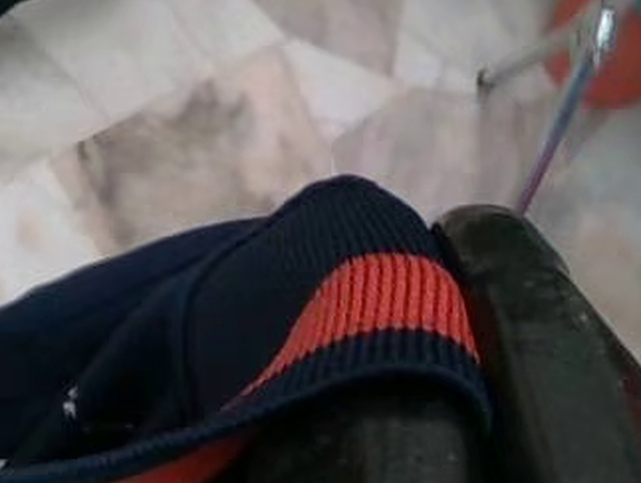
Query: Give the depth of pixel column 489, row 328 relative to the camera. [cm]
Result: That's 6.6 centimeters.
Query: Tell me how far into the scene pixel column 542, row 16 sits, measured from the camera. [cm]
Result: The camera is 130.6 centimeters from pixel column 542, row 16.
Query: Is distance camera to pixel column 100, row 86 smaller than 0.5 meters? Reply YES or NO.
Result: NO
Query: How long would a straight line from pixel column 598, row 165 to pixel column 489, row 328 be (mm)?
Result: About 1180 millimeters.
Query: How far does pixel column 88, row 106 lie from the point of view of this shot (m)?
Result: It's 1.002 meters away.
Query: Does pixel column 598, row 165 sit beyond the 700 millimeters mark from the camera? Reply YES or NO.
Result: YES
